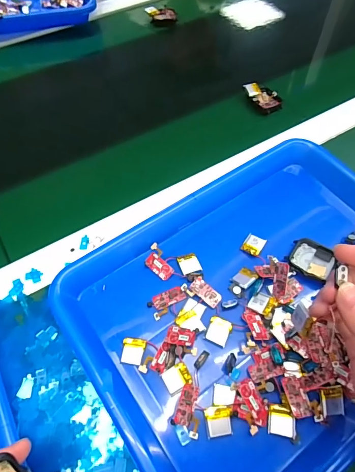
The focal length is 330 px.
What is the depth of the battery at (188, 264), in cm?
33.2
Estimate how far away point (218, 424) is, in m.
0.256
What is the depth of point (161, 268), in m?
0.326
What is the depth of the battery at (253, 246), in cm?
34.1
